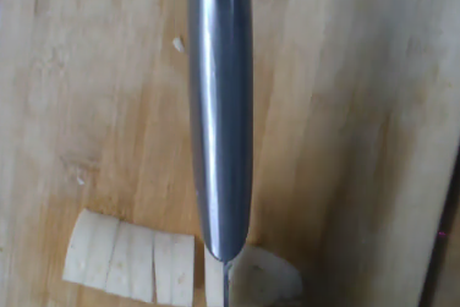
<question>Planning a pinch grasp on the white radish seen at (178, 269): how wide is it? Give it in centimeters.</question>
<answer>1.9 centimeters</answer>
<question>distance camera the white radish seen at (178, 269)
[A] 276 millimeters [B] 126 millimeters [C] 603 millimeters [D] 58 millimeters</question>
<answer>A</answer>
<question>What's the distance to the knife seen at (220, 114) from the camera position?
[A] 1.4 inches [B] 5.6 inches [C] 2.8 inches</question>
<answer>B</answer>
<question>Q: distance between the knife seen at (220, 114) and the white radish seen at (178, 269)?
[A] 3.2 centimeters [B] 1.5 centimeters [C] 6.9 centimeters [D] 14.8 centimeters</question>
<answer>D</answer>
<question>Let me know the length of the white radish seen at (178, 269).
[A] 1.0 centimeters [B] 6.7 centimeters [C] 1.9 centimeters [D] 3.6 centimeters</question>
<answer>D</answer>
